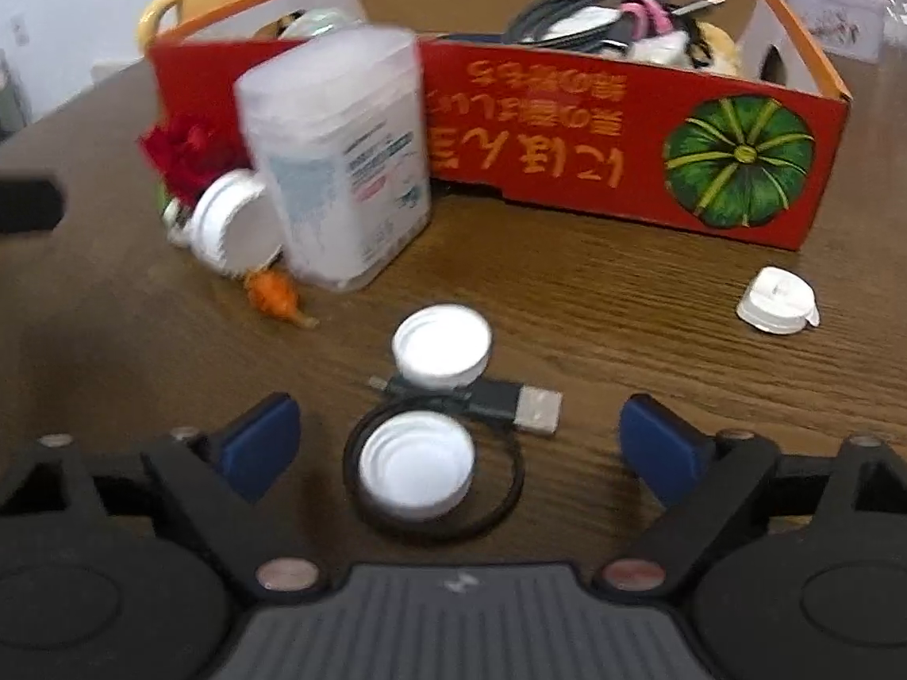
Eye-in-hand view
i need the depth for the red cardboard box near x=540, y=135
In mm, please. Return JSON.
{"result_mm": 230}
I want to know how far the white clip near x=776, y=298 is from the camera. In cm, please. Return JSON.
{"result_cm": 19.1}
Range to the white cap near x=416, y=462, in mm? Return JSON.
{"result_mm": 153}
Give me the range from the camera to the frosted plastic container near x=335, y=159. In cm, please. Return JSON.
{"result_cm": 18.7}
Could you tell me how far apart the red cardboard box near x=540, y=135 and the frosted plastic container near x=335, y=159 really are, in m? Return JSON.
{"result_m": 0.086}
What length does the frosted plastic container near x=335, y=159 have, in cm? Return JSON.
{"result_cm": 9.7}
